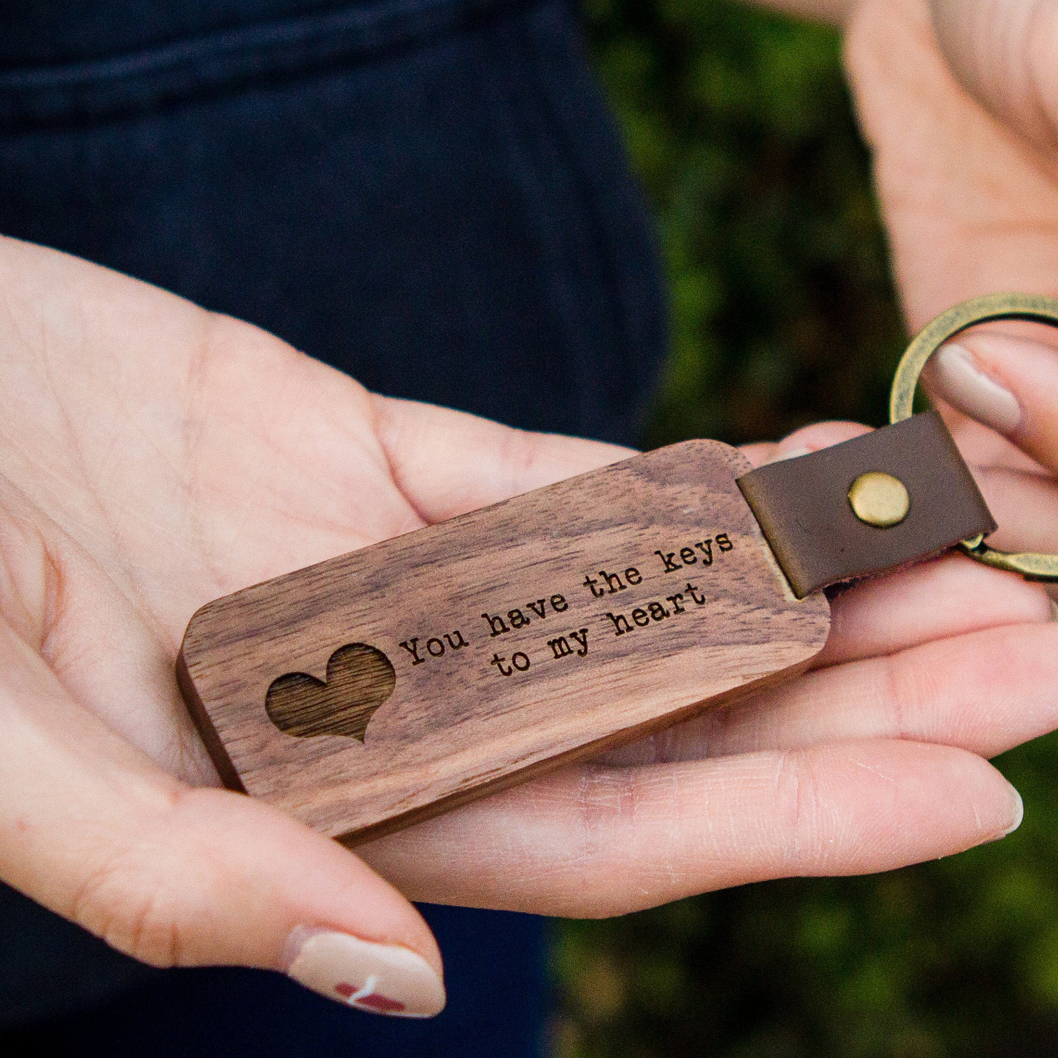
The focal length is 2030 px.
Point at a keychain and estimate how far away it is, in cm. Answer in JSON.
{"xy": [589, 606], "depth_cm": 20.0}
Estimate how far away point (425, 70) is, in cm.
23.4
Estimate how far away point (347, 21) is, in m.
0.23
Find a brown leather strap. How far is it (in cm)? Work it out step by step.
Pixel: (832, 520)
Edges: (762, 526), (973, 481)
Apparent size = sqrt((973 - 762)^2 + (526 - 481)^2) = 216 px
Real size ≈ 2.2 cm
Depth = focal length * real size / apparent size = 2030 * 2.2 / 216 = 20.7 cm
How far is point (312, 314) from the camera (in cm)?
22.9
